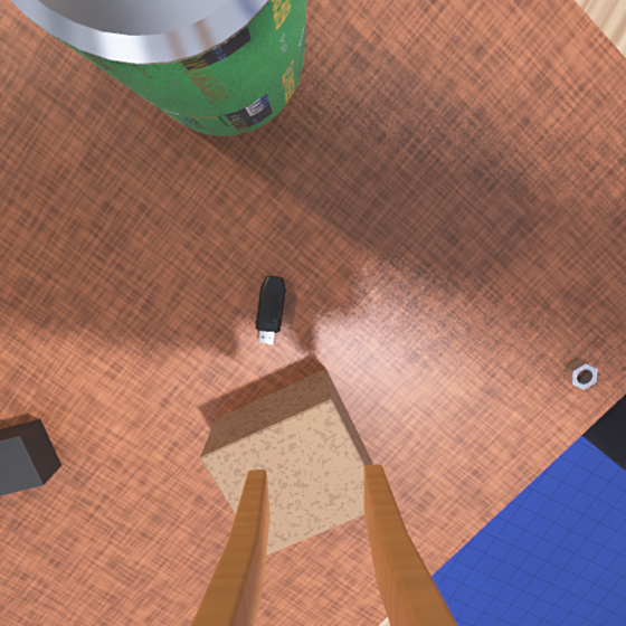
For this image, determine the depth of the nut at pixel (x=585, y=379).
Around 229 millimetres.
What's the depth to the box at pixel (x=293, y=458)?
Estimated at 196 millimetres.
Which is the more distant of the surface at (x=26, y=563) and the plug at pixel (x=271, y=309)?
The surface at (x=26, y=563) is further.
Need the closer of the surface at (x=188, y=162) and the surface at (x=518, y=392) to the camera.
The surface at (x=188, y=162) sits closer.
Which is nearest the camera out of the surface at (x=344, y=208) and the surface at (x=613, y=494)?
The surface at (x=344, y=208) is nearer the lens.
